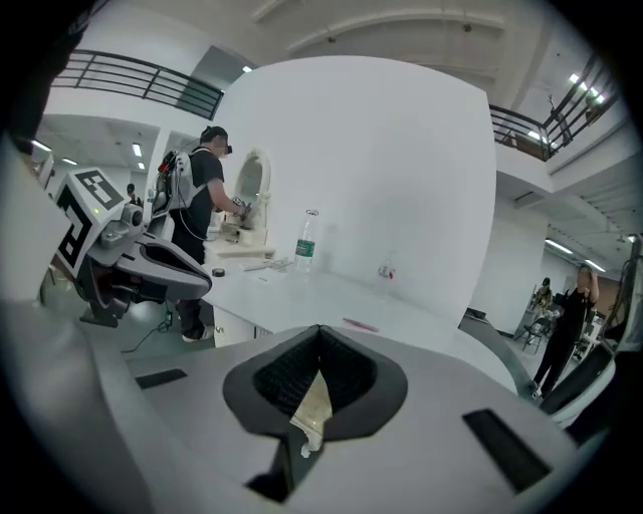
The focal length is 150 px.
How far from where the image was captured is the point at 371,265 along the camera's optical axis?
2.433 ft

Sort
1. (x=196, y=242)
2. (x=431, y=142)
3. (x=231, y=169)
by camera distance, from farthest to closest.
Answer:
(x=231, y=169) → (x=196, y=242) → (x=431, y=142)

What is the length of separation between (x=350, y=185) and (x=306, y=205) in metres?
0.296

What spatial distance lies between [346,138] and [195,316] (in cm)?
157.7

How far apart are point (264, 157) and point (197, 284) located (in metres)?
1.309

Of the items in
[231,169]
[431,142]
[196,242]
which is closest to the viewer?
[431,142]

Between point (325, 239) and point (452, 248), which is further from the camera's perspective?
point (325, 239)

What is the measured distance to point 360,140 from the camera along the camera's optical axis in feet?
2.394

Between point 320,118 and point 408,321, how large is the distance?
127.7cm

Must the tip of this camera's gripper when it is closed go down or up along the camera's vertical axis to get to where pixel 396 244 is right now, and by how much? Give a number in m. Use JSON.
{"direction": "up", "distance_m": 0.099}

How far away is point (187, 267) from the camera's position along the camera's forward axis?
150 mm

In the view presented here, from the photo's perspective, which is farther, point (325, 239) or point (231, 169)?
point (231, 169)

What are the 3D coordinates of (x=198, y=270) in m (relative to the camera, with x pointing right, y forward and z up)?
(-0.154, 0.156, -0.020)

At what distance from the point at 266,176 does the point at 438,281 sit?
1.305 metres

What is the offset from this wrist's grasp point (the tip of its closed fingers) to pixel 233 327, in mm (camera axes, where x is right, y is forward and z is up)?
(-288, 323, -190)

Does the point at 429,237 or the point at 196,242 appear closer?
the point at 429,237

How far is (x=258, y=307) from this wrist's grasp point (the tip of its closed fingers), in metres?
0.339

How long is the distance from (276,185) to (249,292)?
2.918ft

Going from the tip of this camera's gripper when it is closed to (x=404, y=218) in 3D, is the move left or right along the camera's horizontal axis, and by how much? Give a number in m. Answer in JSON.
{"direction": "right", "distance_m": 0.388}

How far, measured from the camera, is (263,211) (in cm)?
110.3

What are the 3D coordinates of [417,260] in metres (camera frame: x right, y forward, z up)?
(0.433, 0.631, -0.029)

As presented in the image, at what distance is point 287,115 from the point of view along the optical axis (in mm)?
994

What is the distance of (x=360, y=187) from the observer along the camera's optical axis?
2.464ft

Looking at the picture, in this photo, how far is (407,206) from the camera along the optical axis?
64.2 cm

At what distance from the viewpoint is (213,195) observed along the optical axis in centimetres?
85.2

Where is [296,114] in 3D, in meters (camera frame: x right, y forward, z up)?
(-0.209, 0.948, 1.112)

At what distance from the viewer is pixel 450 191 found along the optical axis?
0.538 metres
